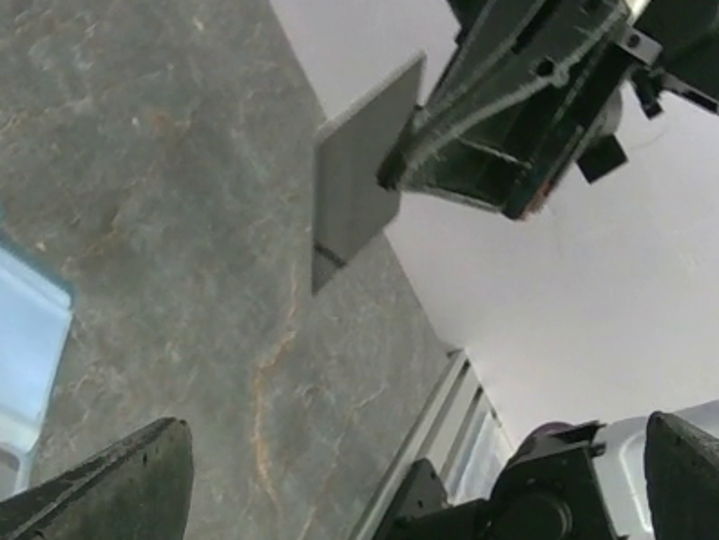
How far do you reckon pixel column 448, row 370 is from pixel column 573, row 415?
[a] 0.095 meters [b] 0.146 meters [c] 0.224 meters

[b]

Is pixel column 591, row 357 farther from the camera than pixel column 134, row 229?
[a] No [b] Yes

[b]

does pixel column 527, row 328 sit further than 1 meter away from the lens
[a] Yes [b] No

[b]

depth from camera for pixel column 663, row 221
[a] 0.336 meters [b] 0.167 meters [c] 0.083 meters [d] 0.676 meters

[d]

